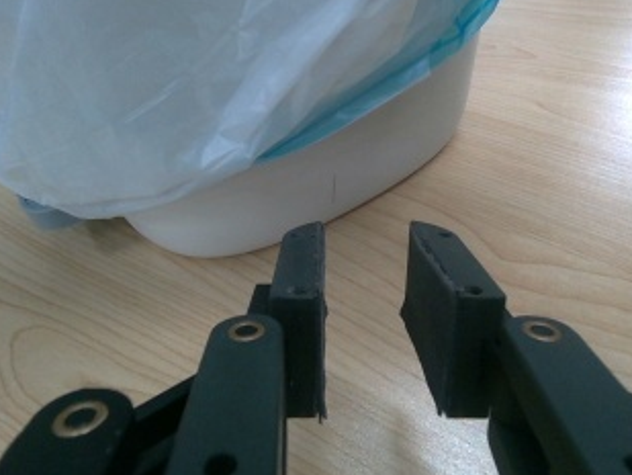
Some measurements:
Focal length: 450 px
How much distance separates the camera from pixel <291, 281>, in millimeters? 80
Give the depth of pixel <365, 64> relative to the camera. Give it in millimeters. 110
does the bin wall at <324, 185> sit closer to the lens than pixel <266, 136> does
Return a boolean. False
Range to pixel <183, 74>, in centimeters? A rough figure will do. 11
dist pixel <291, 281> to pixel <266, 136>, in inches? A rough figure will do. 2
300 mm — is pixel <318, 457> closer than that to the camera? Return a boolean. True
